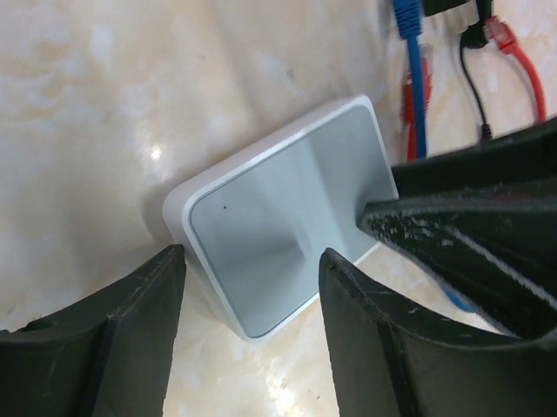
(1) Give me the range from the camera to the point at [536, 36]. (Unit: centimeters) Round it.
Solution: 31
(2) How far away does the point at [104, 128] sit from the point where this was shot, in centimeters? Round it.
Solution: 13
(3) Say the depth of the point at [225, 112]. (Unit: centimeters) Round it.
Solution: 16
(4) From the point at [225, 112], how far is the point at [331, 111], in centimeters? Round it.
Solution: 5
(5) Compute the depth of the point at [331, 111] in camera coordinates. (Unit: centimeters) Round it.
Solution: 16
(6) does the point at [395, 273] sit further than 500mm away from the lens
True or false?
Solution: false
